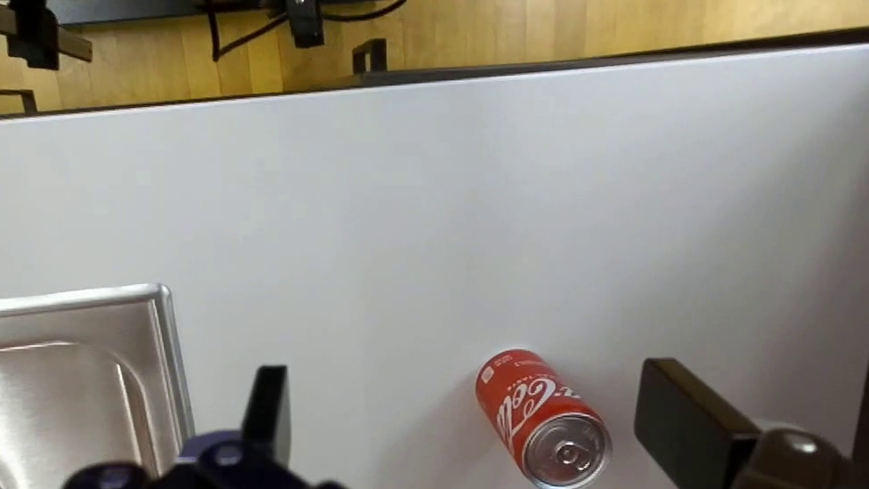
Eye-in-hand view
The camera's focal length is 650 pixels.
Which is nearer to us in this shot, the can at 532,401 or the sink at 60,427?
the can
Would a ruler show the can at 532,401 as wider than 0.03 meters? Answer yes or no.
yes
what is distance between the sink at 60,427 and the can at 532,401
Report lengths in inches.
12.9 inches
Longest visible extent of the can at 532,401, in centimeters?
10.8 centimeters
